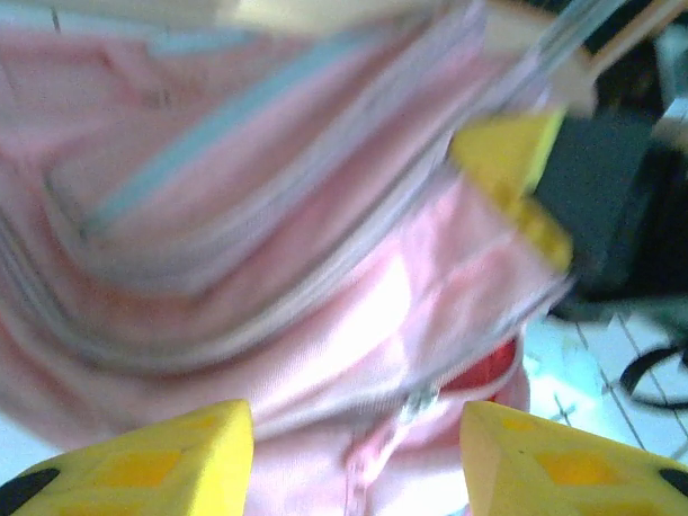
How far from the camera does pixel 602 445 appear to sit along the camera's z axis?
0.07 m

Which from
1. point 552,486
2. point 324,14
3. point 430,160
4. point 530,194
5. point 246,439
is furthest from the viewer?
point 324,14

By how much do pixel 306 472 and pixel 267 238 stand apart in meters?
0.10

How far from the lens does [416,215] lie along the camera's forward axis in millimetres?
171

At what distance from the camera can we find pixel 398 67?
7.00 inches

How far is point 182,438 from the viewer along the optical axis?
7.3cm

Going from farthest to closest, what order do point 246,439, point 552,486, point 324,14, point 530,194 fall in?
1. point 324,14
2. point 530,194
3. point 246,439
4. point 552,486

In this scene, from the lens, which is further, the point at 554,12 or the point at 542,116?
the point at 554,12

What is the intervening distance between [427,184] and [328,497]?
132 millimetres

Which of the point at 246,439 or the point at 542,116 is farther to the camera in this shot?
the point at 542,116

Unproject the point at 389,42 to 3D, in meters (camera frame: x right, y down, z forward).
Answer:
(0.019, -0.092, 0.188)

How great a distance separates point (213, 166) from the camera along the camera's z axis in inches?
7.46

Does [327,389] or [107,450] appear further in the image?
[327,389]

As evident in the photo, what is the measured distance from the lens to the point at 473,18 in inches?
7.48

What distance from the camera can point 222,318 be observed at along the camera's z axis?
6.54 inches

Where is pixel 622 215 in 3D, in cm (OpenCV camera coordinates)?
(9.5, -1.4, 15.0)

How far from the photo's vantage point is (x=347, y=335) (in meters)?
0.16

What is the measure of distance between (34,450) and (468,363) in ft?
0.83

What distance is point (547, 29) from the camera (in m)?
0.75

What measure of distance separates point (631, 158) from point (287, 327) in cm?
13.5

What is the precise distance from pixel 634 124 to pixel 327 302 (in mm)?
127

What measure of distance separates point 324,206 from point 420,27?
90mm

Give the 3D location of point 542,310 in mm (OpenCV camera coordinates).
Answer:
(77, 20, 173)
